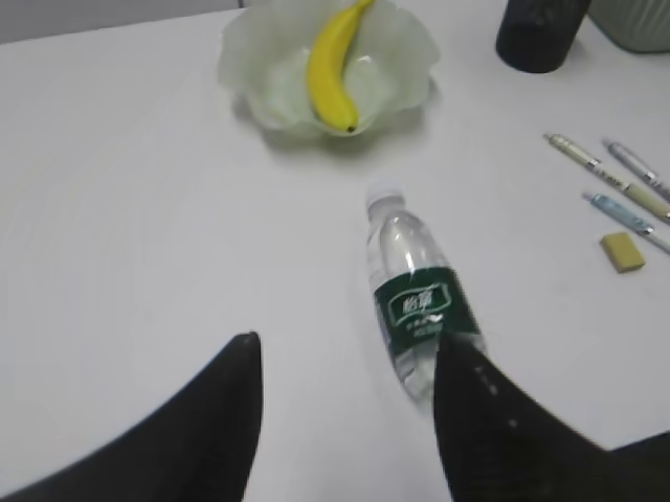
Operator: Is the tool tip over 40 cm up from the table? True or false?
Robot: false
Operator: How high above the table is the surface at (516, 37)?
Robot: 2.9 cm
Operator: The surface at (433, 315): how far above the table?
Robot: 4.9 cm
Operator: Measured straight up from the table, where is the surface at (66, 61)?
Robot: 0.0 cm
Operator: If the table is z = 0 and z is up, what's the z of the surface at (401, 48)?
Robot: 2.9 cm
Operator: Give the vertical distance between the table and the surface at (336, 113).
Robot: 4.7 cm
